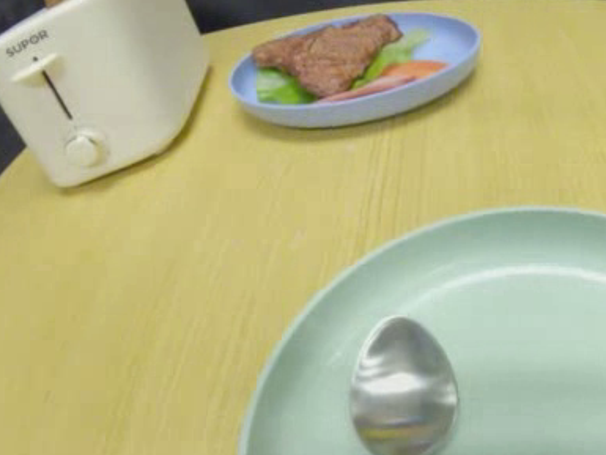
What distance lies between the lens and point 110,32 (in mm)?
302

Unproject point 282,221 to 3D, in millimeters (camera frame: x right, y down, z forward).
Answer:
(-12, -4, 295)

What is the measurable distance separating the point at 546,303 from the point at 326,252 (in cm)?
11.6

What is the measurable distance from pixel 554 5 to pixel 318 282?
1.693 feet

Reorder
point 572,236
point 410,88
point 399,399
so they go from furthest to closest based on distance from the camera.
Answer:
point 410,88 → point 572,236 → point 399,399

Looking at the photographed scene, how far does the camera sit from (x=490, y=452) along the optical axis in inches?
5.87

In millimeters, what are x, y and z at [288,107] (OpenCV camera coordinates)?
(-13, -95, 344)

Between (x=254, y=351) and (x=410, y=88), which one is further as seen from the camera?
(x=410, y=88)

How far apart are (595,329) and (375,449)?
0.103m

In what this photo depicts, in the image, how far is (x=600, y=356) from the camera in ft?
0.535

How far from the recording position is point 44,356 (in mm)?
265

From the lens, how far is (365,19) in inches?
17.18

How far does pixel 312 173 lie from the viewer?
1.072ft

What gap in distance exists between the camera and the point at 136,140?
1.217 ft

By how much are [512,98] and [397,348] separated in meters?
0.264

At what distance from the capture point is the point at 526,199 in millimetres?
257

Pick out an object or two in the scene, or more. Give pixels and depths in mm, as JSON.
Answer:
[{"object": "round wooden table", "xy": [77, 366], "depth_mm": 250}, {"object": "metal spoon", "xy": [403, 397], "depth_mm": 162}, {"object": "cream toaster", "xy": [93, 70], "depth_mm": 315}]

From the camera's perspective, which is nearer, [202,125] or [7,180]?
[202,125]
